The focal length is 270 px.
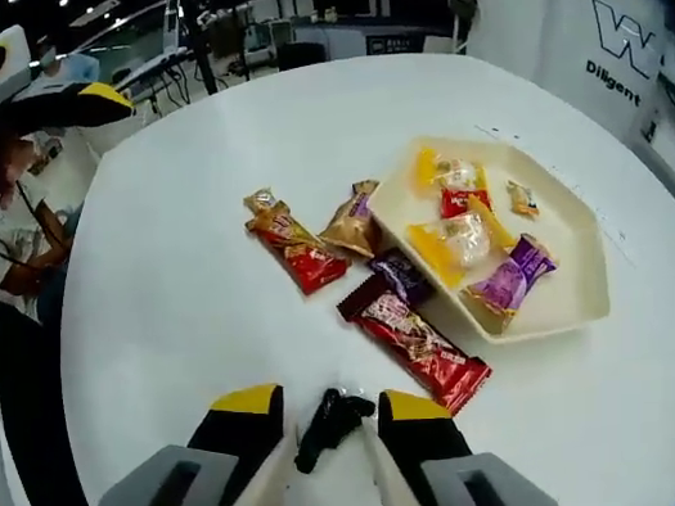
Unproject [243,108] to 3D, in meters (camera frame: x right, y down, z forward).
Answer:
(-0.159, -0.252, 0.400)

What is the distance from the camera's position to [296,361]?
0.492 ft

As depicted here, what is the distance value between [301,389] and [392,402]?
0.07 metres

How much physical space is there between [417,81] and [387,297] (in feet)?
1.61

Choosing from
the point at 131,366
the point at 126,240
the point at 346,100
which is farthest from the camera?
the point at 346,100

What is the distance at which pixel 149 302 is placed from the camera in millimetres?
179

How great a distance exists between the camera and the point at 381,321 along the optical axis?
0.15 metres

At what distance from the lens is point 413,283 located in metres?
0.17

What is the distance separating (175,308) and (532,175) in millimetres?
347

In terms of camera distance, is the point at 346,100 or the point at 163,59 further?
the point at 163,59

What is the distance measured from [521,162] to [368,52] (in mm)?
2072

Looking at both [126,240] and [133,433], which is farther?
[126,240]

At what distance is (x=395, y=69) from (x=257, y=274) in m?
0.57

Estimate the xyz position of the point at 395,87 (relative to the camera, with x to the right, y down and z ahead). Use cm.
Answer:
(10.6, -29.8, 41.6)

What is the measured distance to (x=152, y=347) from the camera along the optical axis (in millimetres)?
155

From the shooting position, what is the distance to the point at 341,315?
0.17 metres

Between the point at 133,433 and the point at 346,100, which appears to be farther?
the point at 346,100

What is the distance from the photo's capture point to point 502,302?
0.14 metres

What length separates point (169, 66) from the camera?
0.51m

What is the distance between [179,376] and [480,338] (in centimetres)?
19.7

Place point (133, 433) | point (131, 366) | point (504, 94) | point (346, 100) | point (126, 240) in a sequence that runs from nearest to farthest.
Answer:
point (133, 433) < point (131, 366) < point (126, 240) < point (346, 100) < point (504, 94)

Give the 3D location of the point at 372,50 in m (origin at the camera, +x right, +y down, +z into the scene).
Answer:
(0.285, -1.591, 1.682)

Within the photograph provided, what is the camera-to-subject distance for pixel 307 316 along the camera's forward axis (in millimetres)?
168
